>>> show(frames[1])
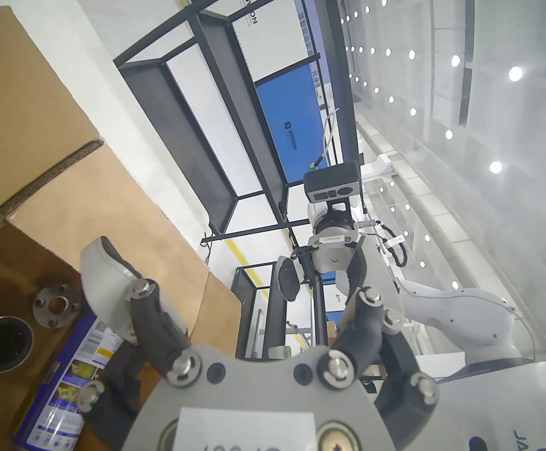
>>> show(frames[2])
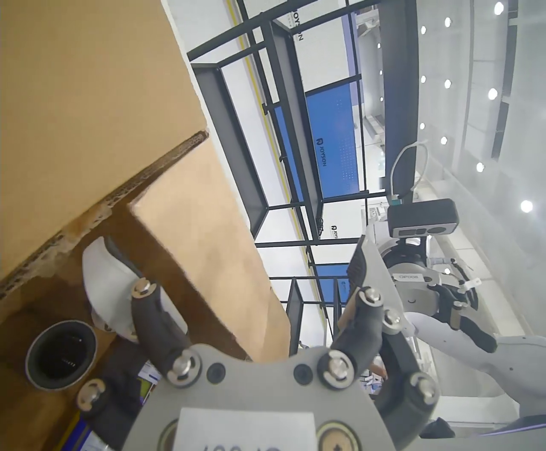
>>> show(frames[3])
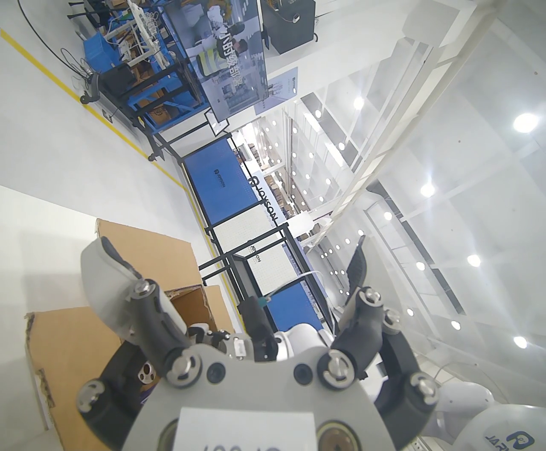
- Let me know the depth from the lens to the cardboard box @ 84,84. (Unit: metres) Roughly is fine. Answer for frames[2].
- 0.09 meters
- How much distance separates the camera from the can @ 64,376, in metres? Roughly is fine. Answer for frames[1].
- 0.21 meters
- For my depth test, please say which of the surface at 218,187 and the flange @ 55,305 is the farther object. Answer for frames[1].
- The surface at 218,187
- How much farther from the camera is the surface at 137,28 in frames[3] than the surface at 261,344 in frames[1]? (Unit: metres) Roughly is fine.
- 0.51 meters
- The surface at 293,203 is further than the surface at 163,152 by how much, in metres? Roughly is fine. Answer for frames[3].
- 2.64 meters
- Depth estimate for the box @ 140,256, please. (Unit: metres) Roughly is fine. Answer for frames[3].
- 0.34 meters
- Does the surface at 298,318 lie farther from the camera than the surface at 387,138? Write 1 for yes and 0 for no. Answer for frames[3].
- 0
